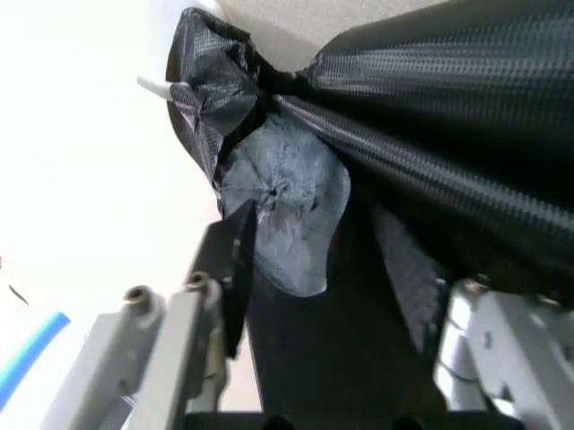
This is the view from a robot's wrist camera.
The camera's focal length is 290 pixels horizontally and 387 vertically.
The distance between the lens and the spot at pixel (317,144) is 11.9 cm.
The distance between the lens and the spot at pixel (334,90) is 10.6 cm.
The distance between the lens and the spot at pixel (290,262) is 12.6 cm.
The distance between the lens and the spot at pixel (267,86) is 13.0 cm.
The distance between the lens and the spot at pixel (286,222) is 12.3 cm.
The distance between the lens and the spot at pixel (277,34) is 14.6 cm.
